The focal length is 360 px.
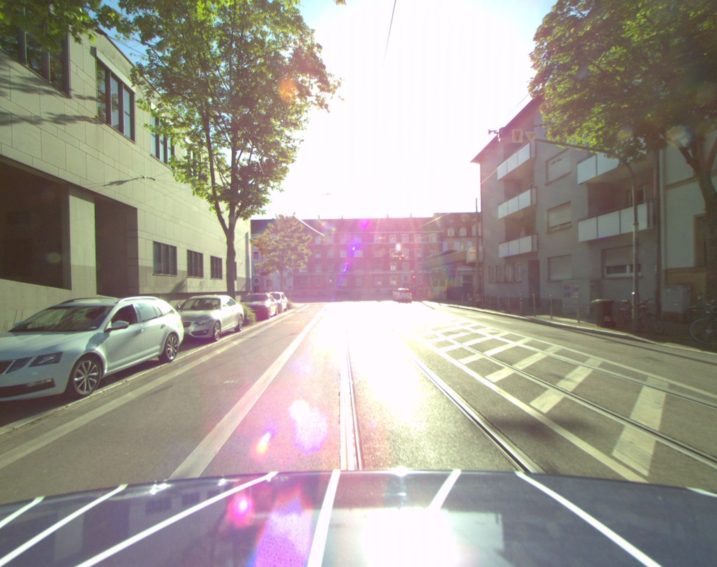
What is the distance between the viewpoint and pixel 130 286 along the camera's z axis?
611 inches

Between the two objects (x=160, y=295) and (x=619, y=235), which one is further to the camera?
(x=160, y=295)

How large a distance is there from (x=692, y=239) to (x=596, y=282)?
15.7 ft

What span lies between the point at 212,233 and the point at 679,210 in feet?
81.5

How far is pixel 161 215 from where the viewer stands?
17.8 metres

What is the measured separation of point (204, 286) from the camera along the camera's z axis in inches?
920

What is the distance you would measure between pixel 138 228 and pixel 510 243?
22.6m

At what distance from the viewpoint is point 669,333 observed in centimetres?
1171

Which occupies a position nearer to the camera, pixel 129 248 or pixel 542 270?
pixel 129 248

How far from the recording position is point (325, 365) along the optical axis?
7.66 meters

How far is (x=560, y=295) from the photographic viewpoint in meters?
20.4

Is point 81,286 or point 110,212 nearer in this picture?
point 81,286

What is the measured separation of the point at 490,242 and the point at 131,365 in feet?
91.8

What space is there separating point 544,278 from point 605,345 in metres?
12.0

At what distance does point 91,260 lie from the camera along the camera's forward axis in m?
12.8

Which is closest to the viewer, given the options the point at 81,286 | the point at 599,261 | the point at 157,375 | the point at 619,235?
the point at 157,375

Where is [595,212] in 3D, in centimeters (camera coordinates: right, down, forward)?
(1135, -337, 1807)

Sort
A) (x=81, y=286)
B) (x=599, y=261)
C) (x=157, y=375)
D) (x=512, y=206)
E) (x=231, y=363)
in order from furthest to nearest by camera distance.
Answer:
(x=512, y=206)
(x=599, y=261)
(x=81, y=286)
(x=231, y=363)
(x=157, y=375)

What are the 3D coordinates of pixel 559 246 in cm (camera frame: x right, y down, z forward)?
(1102, -202, 2050)

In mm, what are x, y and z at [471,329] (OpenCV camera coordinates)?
(4319, 1797, 14098)

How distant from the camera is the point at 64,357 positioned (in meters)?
4.83

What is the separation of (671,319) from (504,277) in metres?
14.0

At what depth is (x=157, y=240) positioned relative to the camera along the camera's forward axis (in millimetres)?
17288
